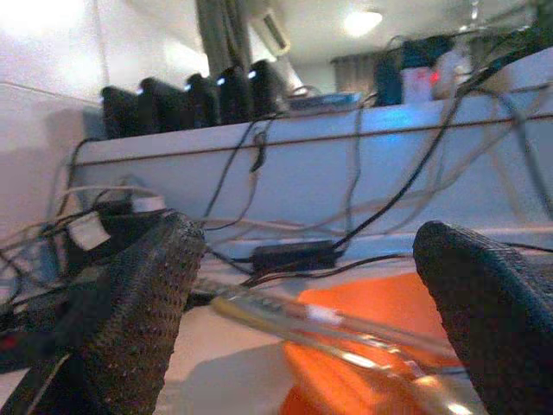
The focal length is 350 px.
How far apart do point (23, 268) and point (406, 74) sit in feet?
2.27

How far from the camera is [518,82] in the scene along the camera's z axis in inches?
18.26

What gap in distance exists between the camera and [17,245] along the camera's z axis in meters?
0.55

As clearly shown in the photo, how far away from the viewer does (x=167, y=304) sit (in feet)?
0.26

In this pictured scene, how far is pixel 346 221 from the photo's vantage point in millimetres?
579

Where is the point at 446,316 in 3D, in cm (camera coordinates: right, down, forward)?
(4.2, 2.6, 8.5)

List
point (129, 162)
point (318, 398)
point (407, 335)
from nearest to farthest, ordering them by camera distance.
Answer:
point (318, 398), point (407, 335), point (129, 162)

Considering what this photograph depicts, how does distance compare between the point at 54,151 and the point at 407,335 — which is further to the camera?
the point at 54,151

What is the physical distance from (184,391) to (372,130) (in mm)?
434

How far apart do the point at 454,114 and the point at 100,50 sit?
74.6cm

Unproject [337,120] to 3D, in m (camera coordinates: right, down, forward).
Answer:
(0.097, -0.143, 0.537)

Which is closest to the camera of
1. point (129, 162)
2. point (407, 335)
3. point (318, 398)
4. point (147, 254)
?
point (147, 254)

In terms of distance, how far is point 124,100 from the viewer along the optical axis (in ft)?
2.24

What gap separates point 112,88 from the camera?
2.230 feet

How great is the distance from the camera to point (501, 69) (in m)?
0.48

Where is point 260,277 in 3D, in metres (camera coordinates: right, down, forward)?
(-0.022, 0.097, 0.512)

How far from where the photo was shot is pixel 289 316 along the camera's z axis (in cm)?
24.2

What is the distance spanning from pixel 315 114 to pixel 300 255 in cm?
22.2

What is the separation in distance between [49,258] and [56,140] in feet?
0.75

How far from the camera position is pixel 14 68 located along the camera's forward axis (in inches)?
22.97

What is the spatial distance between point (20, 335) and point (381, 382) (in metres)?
0.35

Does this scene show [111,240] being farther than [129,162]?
No

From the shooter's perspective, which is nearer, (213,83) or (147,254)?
(147,254)
